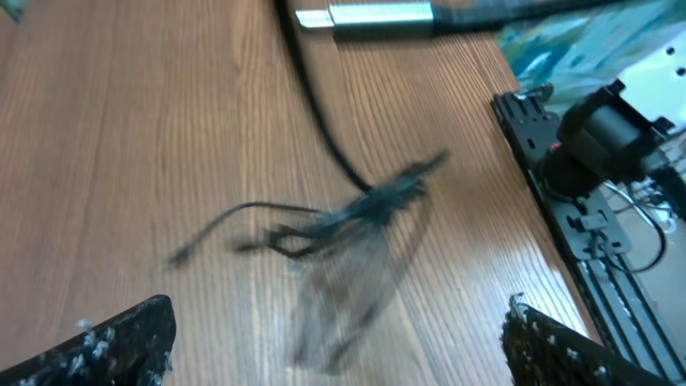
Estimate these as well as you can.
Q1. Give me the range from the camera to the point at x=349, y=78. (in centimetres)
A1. 54.1 centimetres

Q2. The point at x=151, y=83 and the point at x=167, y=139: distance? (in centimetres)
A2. 11.9 centimetres

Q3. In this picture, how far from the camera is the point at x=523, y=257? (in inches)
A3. 16.3 inches

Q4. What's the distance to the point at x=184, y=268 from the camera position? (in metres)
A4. 0.414 metres

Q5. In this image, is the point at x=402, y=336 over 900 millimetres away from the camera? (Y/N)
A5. N

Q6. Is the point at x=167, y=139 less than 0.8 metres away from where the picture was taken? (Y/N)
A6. Y

